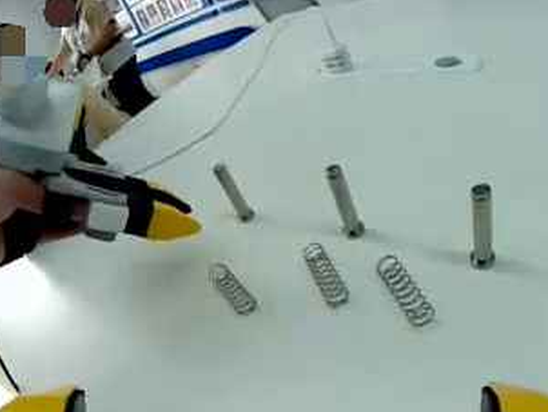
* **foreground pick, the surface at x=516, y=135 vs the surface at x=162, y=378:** The surface at x=162, y=378
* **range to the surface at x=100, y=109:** 104.2 cm
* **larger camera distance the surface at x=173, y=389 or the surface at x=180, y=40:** The surface at x=180, y=40
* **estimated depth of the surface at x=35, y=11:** 359.1 cm
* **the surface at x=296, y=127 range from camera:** 45.8 cm
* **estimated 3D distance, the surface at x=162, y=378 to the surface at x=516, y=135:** 35.5 cm
